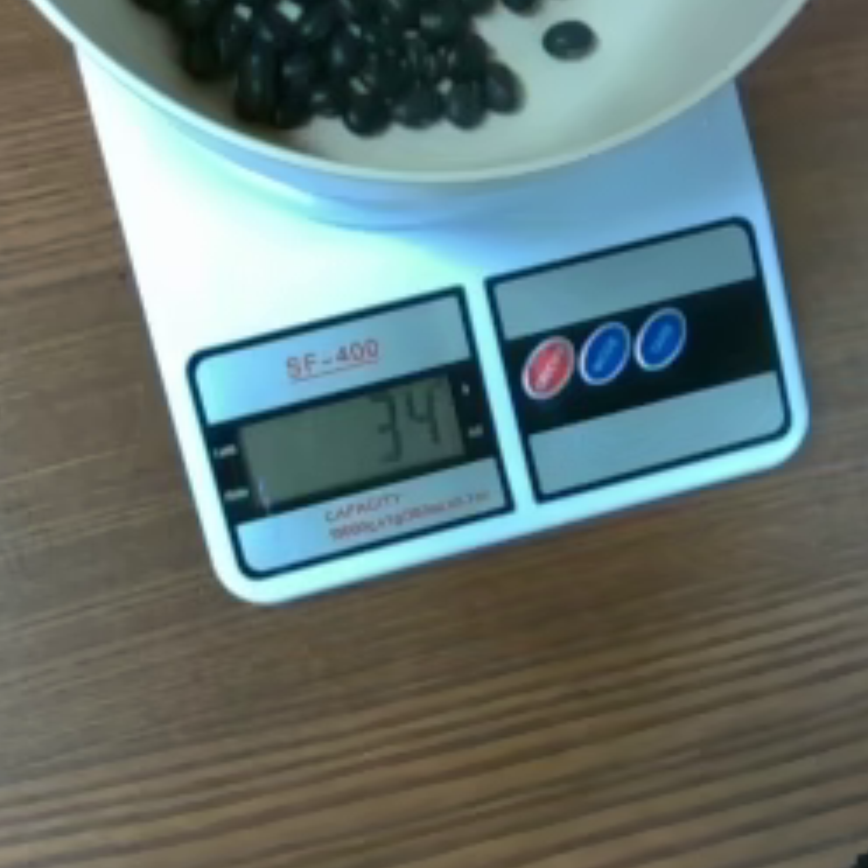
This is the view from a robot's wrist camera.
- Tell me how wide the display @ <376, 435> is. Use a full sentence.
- To grasp the display @ <376, 435>, the gripper must open about 2.1 cm.
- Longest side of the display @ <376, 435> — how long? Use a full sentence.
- The object referred to as the display @ <376, 435> is roughly 5.0 cm long.
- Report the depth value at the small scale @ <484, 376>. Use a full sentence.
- The small scale @ <484, 376> appears at a camera distance of 27.2 cm.
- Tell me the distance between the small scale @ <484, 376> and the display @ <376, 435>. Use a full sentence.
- From the small scale @ <484, 376> to the display @ <376, 435> it is 3.0 cm.
